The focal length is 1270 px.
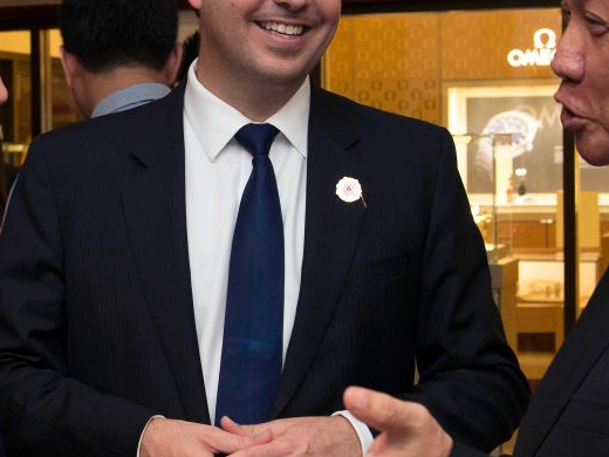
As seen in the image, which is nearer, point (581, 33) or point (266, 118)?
point (581, 33)

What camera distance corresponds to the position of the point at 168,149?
86.1 inches

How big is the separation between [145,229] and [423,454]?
3.19ft

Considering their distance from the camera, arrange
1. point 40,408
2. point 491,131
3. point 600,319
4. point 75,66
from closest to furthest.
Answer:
point 600,319 < point 40,408 < point 75,66 < point 491,131

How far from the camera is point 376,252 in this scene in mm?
2132

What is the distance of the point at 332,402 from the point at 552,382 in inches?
24.0

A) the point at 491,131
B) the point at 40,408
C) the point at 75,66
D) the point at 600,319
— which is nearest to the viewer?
the point at 600,319

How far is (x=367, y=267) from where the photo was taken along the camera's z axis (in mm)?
2116

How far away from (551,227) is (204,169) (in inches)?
167

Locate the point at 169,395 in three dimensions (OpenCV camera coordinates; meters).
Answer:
(-0.22, 0.27, 2.01)

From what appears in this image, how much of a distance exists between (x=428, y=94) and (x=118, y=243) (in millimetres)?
4113

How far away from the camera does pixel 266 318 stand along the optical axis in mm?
2069

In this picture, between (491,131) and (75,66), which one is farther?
(491,131)

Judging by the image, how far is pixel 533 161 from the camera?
20.2ft

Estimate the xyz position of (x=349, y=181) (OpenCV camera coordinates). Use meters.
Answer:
(0.08, -0.08, 2.16)

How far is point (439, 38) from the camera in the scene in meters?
5.99

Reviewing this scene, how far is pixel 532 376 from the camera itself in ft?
21.7

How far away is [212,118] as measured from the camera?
7.17ft

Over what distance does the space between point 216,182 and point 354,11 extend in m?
3.94

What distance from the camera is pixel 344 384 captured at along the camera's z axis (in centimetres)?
206

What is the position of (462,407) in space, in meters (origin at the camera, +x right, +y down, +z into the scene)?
(0.26, 0.30, 2.11)

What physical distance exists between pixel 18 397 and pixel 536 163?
4441mm
